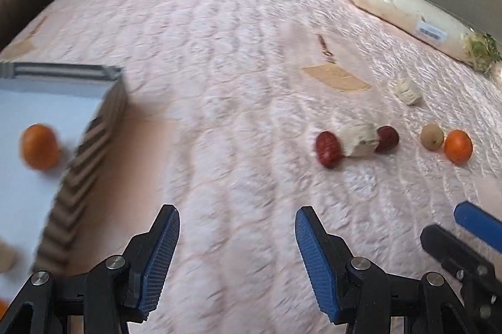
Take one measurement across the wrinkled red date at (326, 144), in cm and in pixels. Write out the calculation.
Physical size ≈ 2.7 cm
Opposite edges: (323, 131), (333, 167)
Apparent size = √((333 − 323)² + (167 − 131)²) = 37 px
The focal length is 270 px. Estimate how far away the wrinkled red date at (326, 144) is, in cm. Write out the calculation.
Depth = focal length × physical size ÷ apparent size = 270 × 2.7 ÷ 37 = 19.7 cm
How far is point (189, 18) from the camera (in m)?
0.288
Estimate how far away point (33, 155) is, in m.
0.137
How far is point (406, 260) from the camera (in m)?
0.149
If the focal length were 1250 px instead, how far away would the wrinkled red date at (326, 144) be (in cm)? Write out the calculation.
Depth = focal length × physical size ÷ apparent size = 1250 × 2.7 ÷ 37 = 91.2 cm
